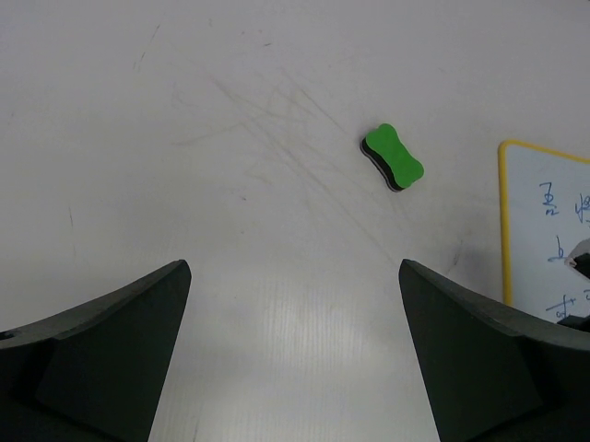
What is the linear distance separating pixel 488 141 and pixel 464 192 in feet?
0.28

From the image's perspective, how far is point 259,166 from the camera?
0.36 metres

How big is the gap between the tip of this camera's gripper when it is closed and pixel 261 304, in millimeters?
192

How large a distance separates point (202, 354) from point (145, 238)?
0.369ft

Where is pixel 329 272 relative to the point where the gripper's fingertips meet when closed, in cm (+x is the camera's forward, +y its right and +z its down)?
(20.6, 3.4, 2.7)

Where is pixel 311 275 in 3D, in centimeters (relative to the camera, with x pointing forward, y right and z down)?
(35.0, 1.4, 4.7)

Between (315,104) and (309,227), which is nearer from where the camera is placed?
(309,227)

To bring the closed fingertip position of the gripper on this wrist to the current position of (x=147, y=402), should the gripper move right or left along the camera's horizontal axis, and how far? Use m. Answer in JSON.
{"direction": "left", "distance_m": 0.044}

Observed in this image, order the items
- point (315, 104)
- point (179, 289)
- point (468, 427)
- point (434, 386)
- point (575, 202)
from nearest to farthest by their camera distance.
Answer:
point (468, 427)
point (434, 386)
point (179, 289)
point (315, 104)
point (575, 202)

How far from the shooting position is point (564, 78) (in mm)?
512

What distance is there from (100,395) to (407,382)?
12.82 inches

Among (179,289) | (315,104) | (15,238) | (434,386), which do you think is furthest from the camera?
(315,104)

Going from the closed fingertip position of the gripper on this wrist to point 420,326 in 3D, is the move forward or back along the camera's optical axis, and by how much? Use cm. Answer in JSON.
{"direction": "back", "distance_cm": 2.4}

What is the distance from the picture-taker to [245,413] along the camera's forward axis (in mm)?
307

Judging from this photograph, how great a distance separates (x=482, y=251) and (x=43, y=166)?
448mm

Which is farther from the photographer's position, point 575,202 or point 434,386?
point 575,202

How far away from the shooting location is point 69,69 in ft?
1.11

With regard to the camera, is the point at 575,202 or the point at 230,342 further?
the point at 575,202

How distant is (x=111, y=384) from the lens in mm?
89

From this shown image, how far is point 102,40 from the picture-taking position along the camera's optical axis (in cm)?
35.3

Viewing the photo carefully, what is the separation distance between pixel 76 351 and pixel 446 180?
1.354ft

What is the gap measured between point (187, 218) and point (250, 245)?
0.205 feet

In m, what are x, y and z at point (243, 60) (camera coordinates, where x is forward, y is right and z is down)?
(0.387, -0.057, -0.179)

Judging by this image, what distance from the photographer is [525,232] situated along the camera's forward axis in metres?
0.43

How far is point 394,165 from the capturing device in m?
0.39

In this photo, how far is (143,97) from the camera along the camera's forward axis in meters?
0.35

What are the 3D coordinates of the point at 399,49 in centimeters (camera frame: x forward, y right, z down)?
(44.6, 12.8, -22.1)
